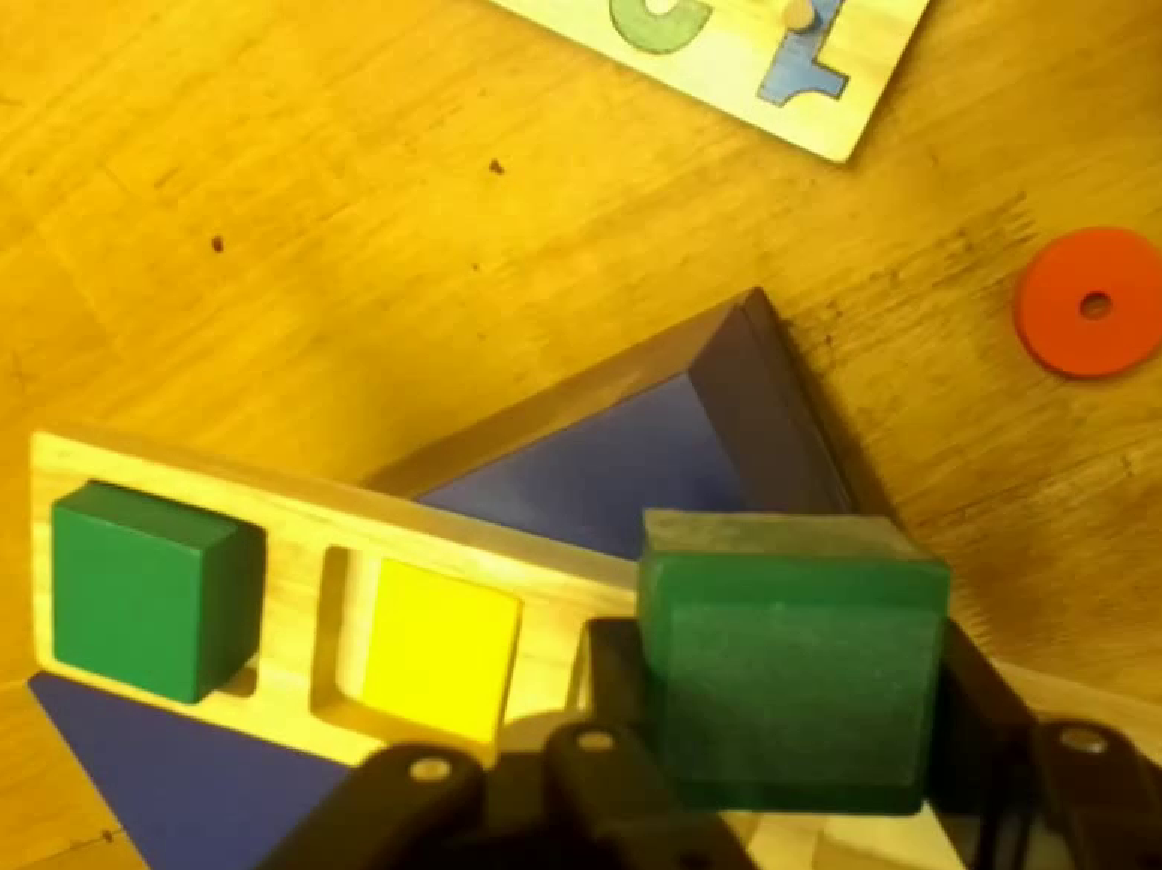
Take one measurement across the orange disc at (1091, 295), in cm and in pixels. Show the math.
Real size ~ 3.7 cm
Edge pixels: (1062, 236), (1128, 367)
Size in the image = sqrt((1128 - 1062)**2 + (367 - 236)**2) = 147 px
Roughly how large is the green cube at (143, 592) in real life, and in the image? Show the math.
Real size ~ 3.8 cm
Edge pixels: (54, 567), (258, 624)
Size in the image = sqrt((258 - 54)**2 + (624 - 567)**2) = 212 px
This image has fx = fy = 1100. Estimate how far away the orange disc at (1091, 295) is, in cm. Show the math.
Depth = focal length * real size / size in the image = 1100 * 3.7 / 147 = 27.7 cm
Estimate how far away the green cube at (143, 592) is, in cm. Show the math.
Depth = focal length * real size / size in the image = 1100 * 3.8 / 212 = 19.7 cm
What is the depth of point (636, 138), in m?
0.294
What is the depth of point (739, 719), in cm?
15.3
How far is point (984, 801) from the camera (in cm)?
13.7
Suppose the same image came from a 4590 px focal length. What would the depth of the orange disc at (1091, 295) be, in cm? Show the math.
Depth = focal length * real size / size in the image = 4590 * 3.7 / 147 = 115.5 cm
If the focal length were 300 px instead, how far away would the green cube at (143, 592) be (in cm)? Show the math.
Depth = focal length * real size / size in the image = 300 * 3.8 / 212 = 5.4 cm
